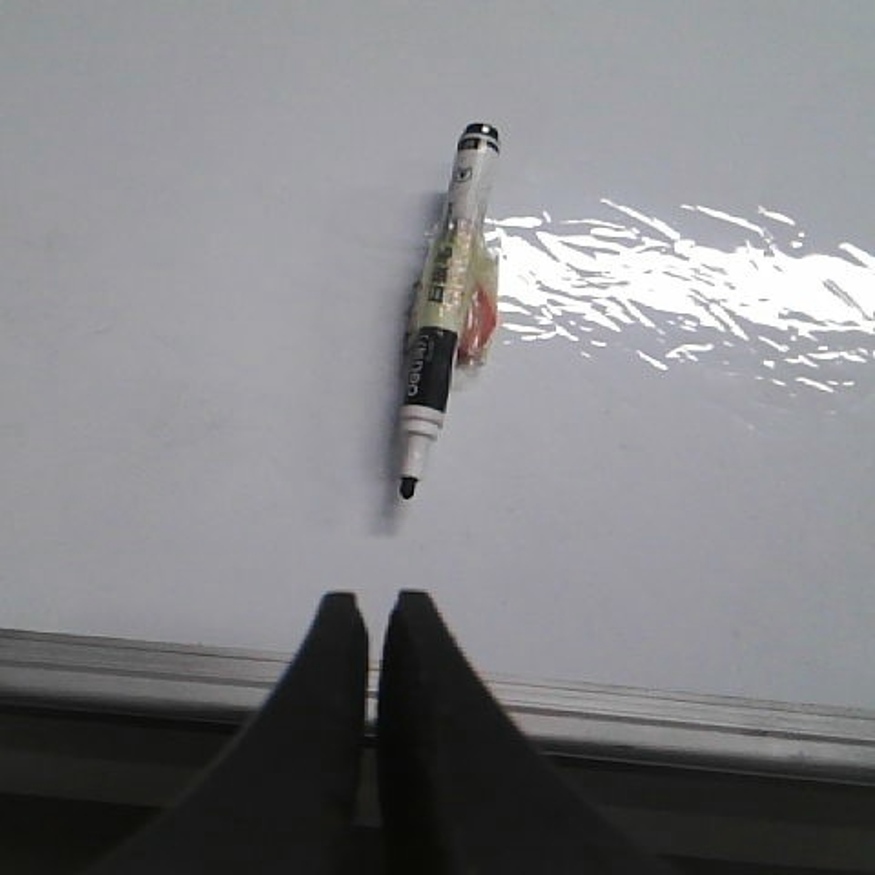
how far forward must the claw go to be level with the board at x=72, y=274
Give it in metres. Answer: 0.223 metres from the fingertips.
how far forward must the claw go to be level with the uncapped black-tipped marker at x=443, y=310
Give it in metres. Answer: 0.194 metres from the fingertips.
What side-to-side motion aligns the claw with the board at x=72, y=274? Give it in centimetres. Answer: Estimate: 10.7 centimetres left.
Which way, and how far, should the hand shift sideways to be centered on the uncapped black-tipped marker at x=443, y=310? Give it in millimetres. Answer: Looks like 24 millimetres right.
